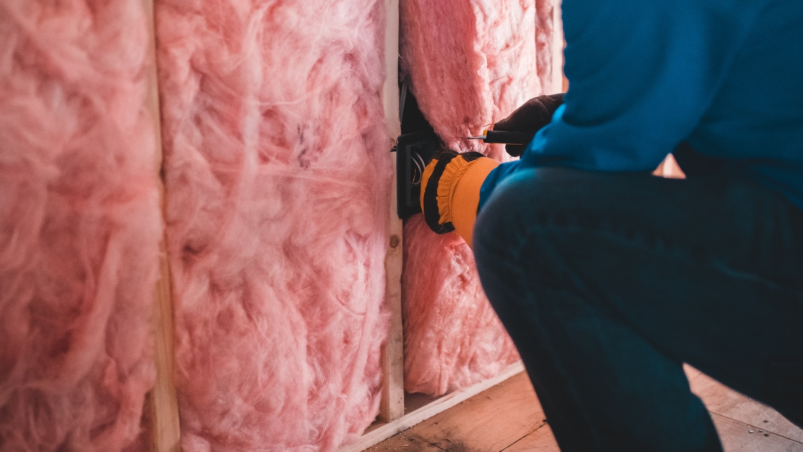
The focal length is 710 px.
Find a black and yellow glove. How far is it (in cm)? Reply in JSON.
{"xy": [453, 191], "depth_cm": 90.7}
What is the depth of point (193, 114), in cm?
74.7
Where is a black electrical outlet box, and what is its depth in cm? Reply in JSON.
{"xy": [412, 169], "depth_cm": 97.3}
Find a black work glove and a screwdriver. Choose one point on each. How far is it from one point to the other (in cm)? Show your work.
Black work glove: pixel (529, 118), depth ≈ 88.1 cm
Screwdriver: pixel (504, 137), depth ≈ 89.4 cm
Offset in the image plane ≈ 3.6 cm
Depth offset = 89.4 - 88.1 = 1.3 cm
Straight-line distance = √(offset in the image plane² + depth offset²) = √(3.6² + 1.3²) = 3.8 cm
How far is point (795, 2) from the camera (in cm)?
58.0
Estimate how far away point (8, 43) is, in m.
0.63
